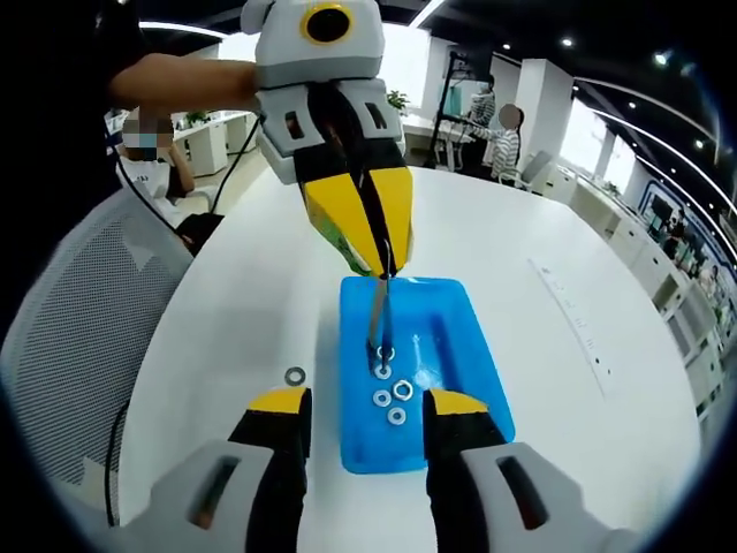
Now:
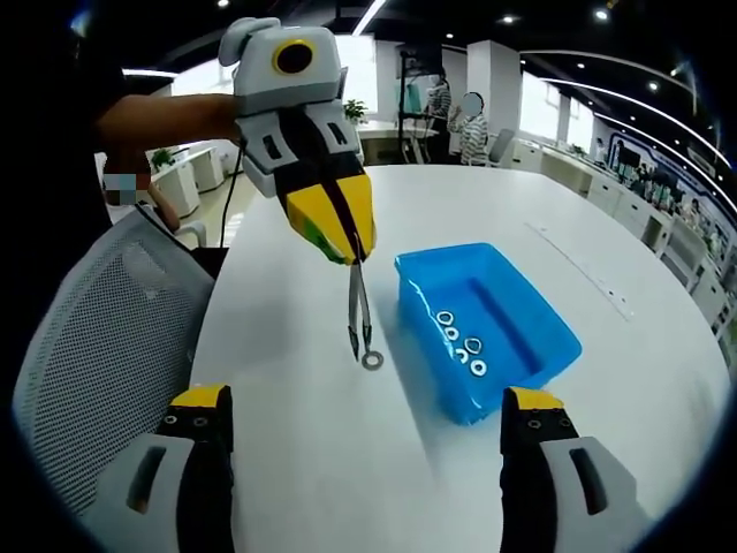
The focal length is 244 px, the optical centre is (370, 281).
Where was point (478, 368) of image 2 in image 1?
[396, 416]
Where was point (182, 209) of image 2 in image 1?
[206, 168]
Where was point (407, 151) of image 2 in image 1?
[440, 152]
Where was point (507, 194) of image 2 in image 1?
[520, 221]
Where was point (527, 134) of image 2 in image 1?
[566, 161]
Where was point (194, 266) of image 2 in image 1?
[176, 242]
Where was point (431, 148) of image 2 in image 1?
[465, 154]
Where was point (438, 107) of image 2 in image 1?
[480, 115]
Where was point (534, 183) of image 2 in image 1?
[556, 215]
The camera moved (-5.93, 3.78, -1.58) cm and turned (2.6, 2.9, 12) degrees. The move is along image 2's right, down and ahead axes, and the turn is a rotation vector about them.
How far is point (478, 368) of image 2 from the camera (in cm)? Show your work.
In image 1: (396, 416)
Lens distortion: too large to triangulate
Depth by eye ~ 19.4 cm
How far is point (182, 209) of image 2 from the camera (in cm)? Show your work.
In image 1: (206, 168)
Lens distortion: too large to triangulate
Depth by eye ~ 238.6 cm
